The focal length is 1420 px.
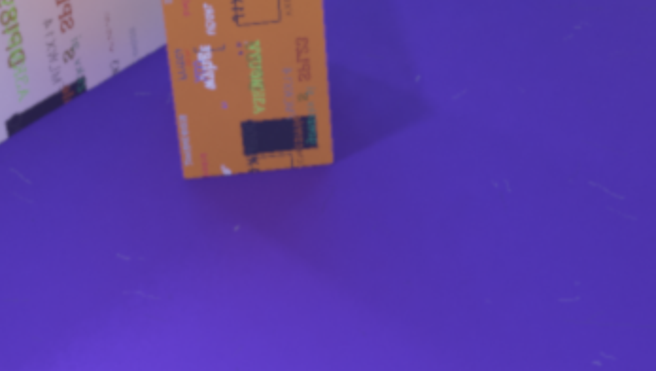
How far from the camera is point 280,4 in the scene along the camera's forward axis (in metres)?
0.519

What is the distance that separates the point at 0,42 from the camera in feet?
1.870

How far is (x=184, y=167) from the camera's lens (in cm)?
55.3

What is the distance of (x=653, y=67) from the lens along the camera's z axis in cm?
61.0

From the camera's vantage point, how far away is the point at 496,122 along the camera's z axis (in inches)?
22.82

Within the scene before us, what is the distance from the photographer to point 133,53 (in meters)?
0.637

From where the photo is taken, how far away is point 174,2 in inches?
20.24
